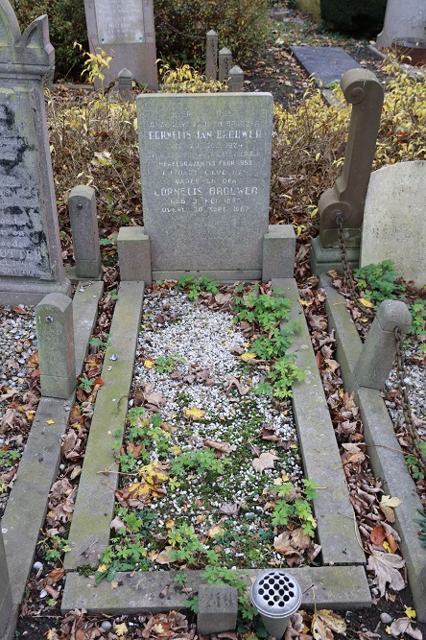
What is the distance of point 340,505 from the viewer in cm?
382

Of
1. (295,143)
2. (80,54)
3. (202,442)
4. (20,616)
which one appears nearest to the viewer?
(20,616)

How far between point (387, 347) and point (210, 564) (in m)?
1.92

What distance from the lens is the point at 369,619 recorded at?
3330 millimetres

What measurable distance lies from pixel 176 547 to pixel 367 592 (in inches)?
43.8

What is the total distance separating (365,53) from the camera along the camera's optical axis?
15.0 m

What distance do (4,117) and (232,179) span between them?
2023mm

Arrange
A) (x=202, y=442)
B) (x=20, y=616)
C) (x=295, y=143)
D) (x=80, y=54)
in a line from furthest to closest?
(x=80, y=54) > (x=295, y=143) > (x=202, y=442) > (x=20, y=616)

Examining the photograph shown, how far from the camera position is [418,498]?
3797mm

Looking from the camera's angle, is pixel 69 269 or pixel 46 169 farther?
pixel 69 269

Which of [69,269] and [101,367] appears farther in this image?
[69,269]

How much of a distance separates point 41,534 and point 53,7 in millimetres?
11102

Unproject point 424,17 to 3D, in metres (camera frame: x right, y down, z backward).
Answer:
(4.48, -6.40, -12.95)

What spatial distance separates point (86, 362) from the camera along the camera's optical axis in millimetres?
4906

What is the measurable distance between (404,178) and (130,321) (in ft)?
9.25

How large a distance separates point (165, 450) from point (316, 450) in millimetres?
1029

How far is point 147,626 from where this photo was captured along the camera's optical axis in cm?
322

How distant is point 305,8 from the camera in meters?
19.2

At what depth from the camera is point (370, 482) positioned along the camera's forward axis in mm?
4035

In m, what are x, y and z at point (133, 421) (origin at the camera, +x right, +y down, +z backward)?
(-0.56, 0.72, -4.35)

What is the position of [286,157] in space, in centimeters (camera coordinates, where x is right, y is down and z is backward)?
(87, -192, -725)

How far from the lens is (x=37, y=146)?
4.75 m

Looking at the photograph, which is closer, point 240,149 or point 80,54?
point 240,149
